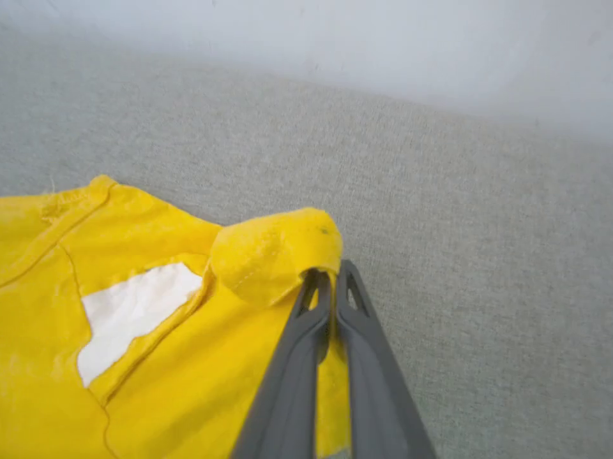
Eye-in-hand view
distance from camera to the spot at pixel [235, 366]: 15cm
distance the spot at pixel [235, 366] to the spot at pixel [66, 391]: 8cm
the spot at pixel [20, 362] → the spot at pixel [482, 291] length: 24cm
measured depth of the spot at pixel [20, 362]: 15cm
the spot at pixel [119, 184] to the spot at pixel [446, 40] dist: 33cm
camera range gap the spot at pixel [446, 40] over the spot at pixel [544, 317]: 14cm
